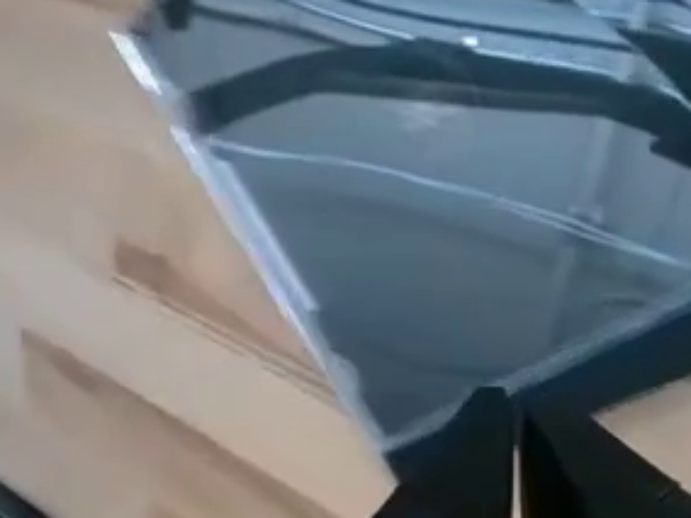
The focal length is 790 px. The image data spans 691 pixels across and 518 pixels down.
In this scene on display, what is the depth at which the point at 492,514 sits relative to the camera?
6.7cm

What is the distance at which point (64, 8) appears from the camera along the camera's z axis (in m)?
0.242

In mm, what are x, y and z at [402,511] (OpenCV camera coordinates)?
(5, 22, 68)

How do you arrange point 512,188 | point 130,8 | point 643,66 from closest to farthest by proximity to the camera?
point 643,66 → point 512,188 → point 130,8

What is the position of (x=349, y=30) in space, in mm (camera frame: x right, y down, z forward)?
(2, -52, 182)

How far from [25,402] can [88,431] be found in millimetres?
41

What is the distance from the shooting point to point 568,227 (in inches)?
6.30

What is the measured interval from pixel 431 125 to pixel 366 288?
47 mm

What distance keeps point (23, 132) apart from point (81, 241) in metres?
0.041

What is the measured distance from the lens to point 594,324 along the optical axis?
0.532 ft

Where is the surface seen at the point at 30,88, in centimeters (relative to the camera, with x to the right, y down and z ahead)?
(-9.9, -5.4, 26.5)

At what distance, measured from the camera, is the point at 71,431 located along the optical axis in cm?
31.8

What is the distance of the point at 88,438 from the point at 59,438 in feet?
0.071

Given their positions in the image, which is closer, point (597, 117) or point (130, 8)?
point (597, 117)

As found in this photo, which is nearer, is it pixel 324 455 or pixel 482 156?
pixel 482 156

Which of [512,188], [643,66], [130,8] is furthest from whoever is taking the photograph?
[130,8]

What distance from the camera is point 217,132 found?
0.716 feet

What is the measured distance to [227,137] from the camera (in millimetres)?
216

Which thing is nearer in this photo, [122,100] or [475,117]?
[475,117]

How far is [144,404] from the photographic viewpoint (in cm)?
28.1

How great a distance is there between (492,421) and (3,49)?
9.19 inches

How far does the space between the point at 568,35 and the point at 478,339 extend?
7.1 cm

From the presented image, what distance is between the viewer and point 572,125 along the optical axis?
15.4cm
